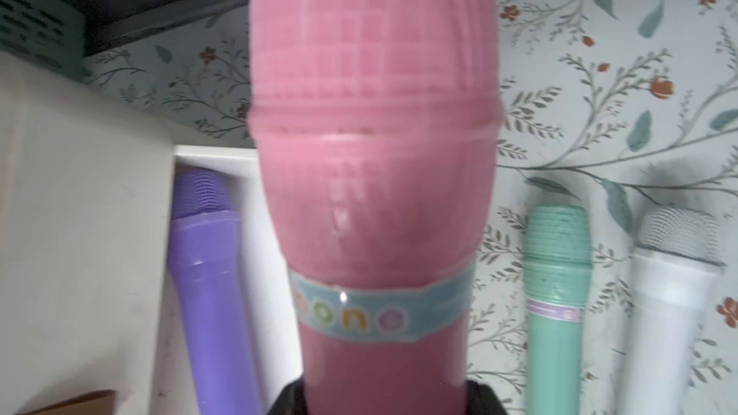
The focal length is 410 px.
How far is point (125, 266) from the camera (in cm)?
19.1
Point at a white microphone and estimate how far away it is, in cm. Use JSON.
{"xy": [678, 266], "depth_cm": 24.7}
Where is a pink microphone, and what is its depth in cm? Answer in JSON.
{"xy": [376, 105], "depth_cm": 5.9}
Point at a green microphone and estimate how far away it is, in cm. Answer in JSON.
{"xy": [560, 230], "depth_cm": 27.1}
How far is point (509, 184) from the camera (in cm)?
32.7
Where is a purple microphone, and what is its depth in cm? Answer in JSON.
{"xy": [204, 228], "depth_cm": 23.8}
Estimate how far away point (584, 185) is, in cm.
31.2
